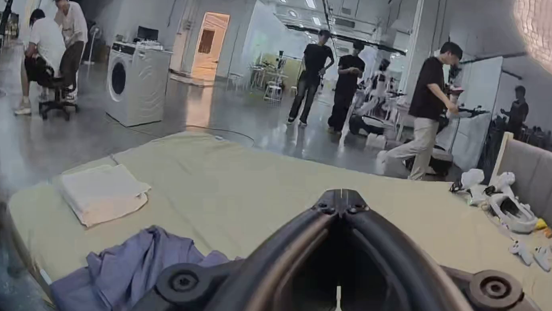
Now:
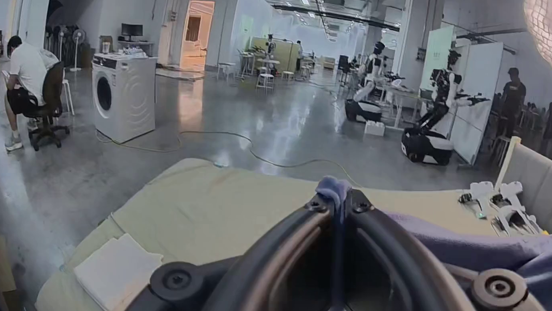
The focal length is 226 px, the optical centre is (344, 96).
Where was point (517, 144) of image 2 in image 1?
[509, 139]
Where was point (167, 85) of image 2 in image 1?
[177, 89]
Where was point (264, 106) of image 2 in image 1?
[269, 115]
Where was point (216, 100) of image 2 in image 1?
[224, 106]
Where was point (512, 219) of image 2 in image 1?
[504, 205]
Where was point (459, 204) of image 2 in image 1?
[450, 194]
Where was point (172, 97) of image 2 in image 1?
[181, 99]
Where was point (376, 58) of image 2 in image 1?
[381, 74]
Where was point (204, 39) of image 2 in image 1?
[216, 52]
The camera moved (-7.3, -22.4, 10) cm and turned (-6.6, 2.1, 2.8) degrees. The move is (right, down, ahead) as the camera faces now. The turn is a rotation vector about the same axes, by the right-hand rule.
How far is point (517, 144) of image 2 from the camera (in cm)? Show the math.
Same point in image 1: (509, 139)
Lens distortion: too large to triangulate
Estimated depth ≈ 116.9 cm
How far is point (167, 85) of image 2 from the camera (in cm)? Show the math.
Same point in image 1: (177, 89)
Lens distortion: too large to triangulate
Estimated depth ≈ 401.4 cm
